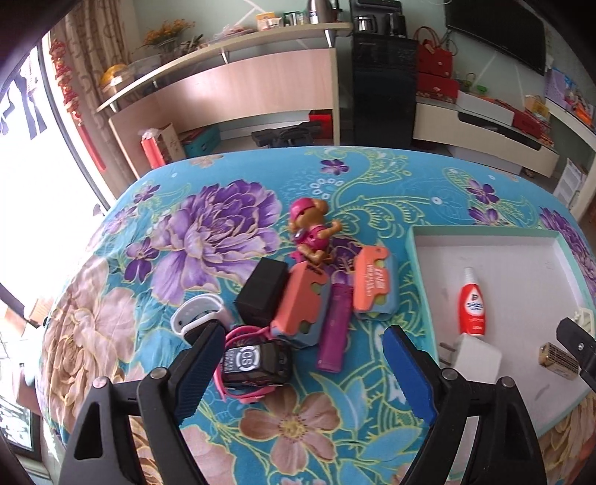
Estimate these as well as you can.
Prompt: Estimate the distance that separates the blue flowery cloth near <231, 179> and the surface at <151, 293>. [centimetres] Just the number.
Response: 21.6

Prompt: Estimate the distance that separates the surface at <148, 256> and the surface at <196, 387>. [centimetres] Just the number.
Response: 25.6

Prompt: Estimate the distance that separates the surface at <113, 296> and the surface at <397, 167>. [centimetres] Just the number.
Response: 45.1

Prompt: Estimate the distance that separates the surface at <168, 101> and the surface at <219, 85>. [centimetres] Just the number.
Response: 41.5

Prompt: Estimate the distance between the camera and the surface at <397, 167>. [centimetres] Just the number.
Response: 30.9

Prompt: So how far away from us is the surface at <113, 296> in this picture, in centimetres? Just the number.
Response: 22.7

Prompt: What's the distance from my viewpoint to the blue flowery cloth near <231, 179>, in centimetres? Just the number.
Response: 34.1

